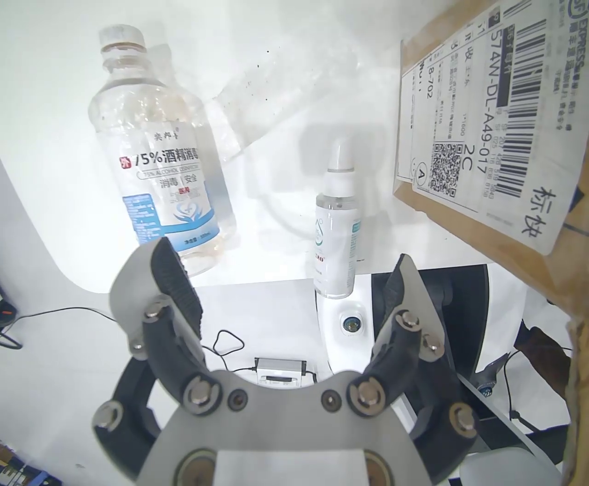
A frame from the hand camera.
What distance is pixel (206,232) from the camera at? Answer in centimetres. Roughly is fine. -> It's about 18 centimetres away.
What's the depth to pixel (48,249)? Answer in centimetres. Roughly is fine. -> It's 25 centimetres away.
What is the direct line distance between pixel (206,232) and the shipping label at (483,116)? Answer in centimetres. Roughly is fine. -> It comes to 18 centimetres.
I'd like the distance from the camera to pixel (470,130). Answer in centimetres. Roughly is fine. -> Close to 9 centimetres.
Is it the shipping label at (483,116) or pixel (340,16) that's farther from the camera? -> It's pixel (340,16).
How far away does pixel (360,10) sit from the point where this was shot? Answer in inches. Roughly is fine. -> 6 inches.
